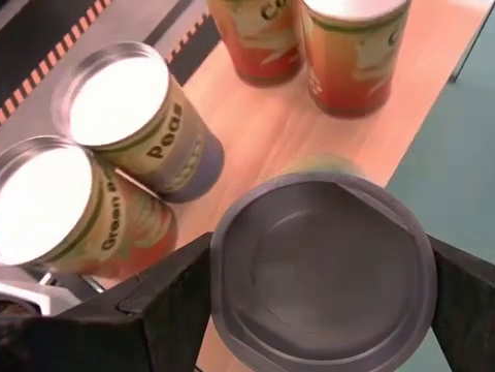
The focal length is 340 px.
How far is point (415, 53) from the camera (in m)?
0.276
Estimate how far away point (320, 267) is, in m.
0.093
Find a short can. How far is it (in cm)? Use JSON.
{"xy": [352, 27], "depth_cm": 17.9}
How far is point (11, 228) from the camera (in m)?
0.160
